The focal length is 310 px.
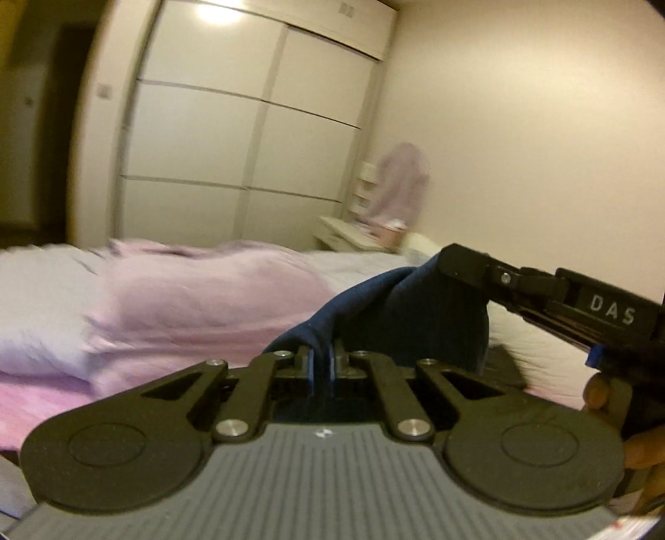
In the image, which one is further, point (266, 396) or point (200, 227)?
point (200, 227)

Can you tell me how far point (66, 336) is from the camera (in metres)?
0.556

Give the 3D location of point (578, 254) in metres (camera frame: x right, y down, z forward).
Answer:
(1.132, -0.052, 1.055)

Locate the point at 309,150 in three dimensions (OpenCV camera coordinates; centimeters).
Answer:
(-11.3, -85.6, 222.7)

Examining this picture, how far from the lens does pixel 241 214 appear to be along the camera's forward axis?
2.188 metres

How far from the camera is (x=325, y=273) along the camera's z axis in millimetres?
1423

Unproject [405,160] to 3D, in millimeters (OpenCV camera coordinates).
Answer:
(558, -729, 2023)

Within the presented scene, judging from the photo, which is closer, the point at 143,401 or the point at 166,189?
the point at 143,401

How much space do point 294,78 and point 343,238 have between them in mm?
1197

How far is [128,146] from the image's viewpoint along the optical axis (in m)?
1.595

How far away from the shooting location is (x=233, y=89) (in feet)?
5.783

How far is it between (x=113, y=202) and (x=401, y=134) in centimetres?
207.0

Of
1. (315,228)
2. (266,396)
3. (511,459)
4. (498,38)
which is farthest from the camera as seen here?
(315,228)

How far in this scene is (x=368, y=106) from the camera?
2263 mm

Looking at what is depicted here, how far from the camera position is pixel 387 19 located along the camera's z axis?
195.7 centimetres

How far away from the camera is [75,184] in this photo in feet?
4.917

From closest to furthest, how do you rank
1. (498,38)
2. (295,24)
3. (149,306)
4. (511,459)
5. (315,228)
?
(511,459), (149,306), (498,38), (295,24), (315,228)

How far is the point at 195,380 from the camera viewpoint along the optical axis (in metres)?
0.083

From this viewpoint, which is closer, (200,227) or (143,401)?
(143,401)

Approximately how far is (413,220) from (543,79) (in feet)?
4.079

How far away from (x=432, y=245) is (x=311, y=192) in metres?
1.086

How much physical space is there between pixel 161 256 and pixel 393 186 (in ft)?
5.539

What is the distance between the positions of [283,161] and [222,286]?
5.288ft
